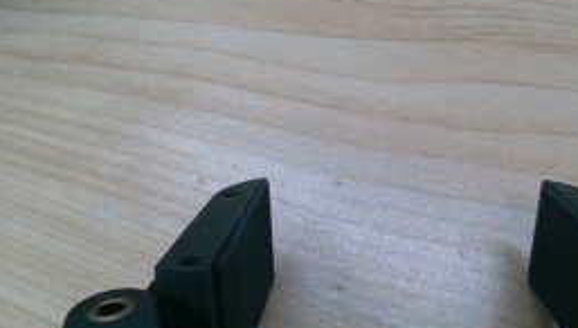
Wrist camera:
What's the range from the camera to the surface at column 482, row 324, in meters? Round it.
0.10 meters
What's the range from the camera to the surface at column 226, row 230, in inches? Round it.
3 inches
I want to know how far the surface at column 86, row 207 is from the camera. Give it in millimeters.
124 millimeters
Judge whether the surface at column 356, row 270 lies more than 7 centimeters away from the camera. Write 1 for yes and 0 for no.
1
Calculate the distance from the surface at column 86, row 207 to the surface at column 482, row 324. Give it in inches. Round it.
4 inches
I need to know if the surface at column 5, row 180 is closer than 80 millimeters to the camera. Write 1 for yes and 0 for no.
0
